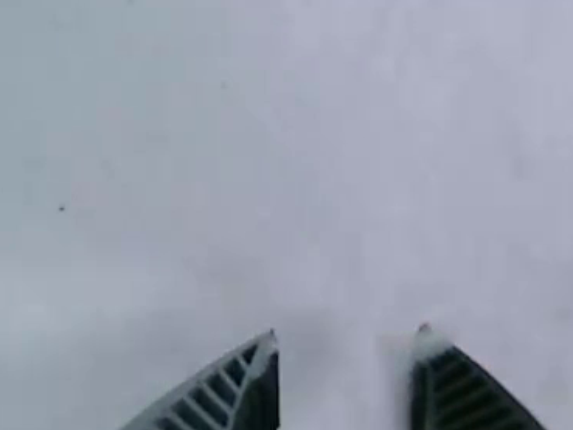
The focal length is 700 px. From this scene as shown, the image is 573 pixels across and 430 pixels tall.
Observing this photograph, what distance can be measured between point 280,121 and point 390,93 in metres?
0.022

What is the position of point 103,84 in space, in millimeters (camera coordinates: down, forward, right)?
(-25, 138, -35)

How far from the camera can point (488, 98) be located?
0.447 feet

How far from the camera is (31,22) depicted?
5.39 inches

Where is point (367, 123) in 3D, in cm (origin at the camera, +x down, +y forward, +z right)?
(-1.8, 13.7, 1.6)

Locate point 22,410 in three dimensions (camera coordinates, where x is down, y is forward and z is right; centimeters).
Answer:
(4.0, 14.6, -5.4)

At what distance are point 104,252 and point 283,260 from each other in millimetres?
36

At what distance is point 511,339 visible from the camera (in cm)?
14.2

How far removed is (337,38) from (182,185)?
0.042m

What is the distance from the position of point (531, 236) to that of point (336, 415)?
5.4cm

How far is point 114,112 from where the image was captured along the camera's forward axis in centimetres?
13.8

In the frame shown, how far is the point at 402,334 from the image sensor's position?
0.466 ft

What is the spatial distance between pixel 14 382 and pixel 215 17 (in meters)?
0.083

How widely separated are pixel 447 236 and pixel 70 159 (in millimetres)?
76

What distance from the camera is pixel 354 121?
137 mm

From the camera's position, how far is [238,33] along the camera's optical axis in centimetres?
13.6

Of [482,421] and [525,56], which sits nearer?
[482,421]

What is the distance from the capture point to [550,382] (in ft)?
0.467

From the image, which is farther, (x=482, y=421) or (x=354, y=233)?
(x=354, y=233)

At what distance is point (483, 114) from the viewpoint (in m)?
0.137
